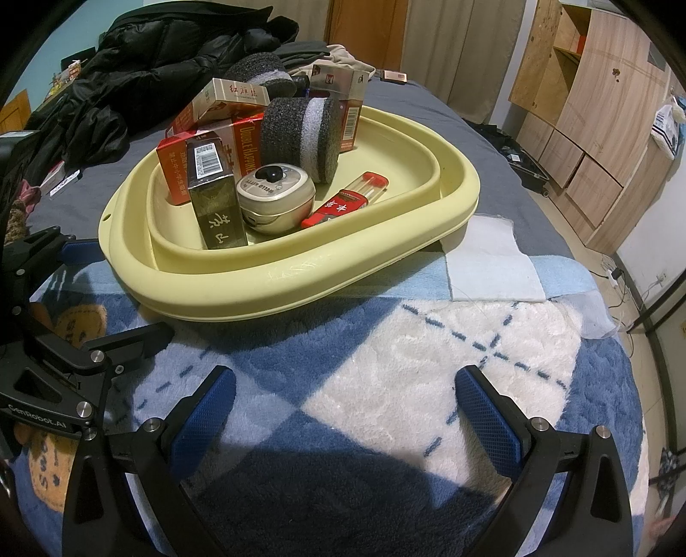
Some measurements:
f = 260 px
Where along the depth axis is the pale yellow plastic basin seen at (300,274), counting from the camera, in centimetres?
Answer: 9 centimetres
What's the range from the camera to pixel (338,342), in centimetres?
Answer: 12 centimetres
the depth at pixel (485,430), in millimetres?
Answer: 79 millimetres
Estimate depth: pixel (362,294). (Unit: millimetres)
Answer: 134 millimetres
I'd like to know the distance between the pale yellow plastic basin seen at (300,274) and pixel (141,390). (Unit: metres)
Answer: 0.10 metres
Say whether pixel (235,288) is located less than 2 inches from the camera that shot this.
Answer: no
